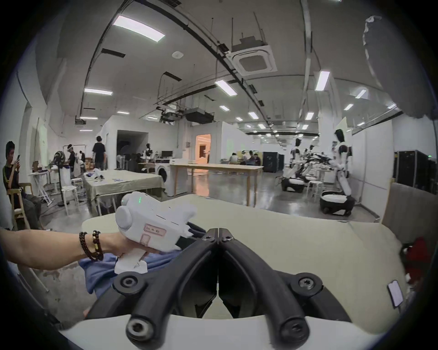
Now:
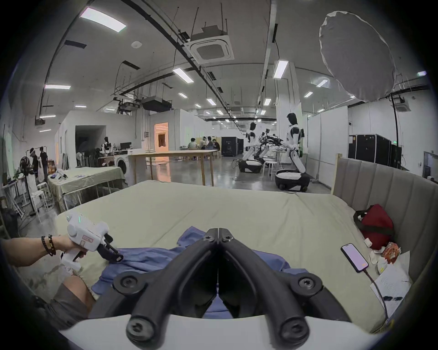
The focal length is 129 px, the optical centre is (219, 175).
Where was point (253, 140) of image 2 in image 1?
[297, 157]
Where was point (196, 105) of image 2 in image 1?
[237, 118]
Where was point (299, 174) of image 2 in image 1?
[345, 197]
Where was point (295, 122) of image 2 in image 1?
[343, 139]
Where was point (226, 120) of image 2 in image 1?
[268, 134]
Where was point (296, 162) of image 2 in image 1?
[342, 183]
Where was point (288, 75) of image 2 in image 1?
[329, 86]
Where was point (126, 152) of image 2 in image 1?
[168, 161]
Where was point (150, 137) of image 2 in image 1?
[192, 147]
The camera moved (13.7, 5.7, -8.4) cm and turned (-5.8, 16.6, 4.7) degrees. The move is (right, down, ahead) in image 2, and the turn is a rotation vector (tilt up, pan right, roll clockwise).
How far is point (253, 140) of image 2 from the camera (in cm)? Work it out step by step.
Match in image 1: (297, 157)
Lens distortion: too large to triangulate
Estimated depth ≈ 365.0 cm
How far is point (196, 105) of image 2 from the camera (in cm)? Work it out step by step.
Match in image 1: (237, 118)
Lens distortion: too large to triangulate
Estimated depth ≈ 832.7 cm
